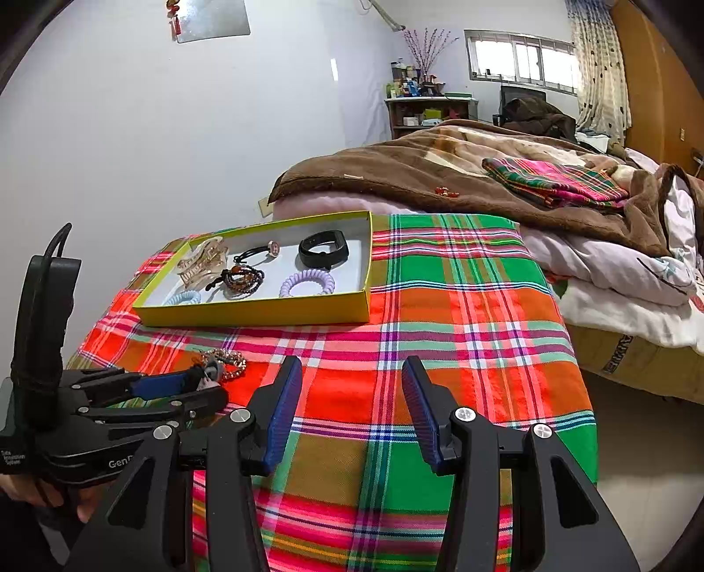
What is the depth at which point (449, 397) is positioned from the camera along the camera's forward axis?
0.281ft

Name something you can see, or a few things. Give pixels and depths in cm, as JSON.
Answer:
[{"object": "brown blanket", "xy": [439, 167], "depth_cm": 56.8}, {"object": "plaid cloth", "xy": [439, 307], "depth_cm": 21.4}]

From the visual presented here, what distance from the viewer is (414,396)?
3.76 inches

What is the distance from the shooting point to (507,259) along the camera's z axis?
24.9 cm

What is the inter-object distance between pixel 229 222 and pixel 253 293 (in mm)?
974

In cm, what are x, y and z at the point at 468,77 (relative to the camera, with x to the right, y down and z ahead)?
(105.4, -193.4, 164.0)

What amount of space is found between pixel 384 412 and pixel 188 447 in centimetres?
12.0

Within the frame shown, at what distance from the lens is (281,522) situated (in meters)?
0.11

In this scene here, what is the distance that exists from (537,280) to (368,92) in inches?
81.41

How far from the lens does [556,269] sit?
0.35m

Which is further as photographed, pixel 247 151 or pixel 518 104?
pixel 518 104

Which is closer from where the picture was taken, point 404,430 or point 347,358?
point 404,430

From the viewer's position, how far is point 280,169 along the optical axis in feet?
4.05

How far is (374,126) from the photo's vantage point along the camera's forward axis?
1801 mm

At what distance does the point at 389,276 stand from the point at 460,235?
11.5cm

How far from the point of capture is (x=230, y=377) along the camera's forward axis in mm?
191

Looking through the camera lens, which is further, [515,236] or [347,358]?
[515,236]

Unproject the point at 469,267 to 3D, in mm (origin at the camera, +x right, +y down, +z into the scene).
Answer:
(120, -28, 252)
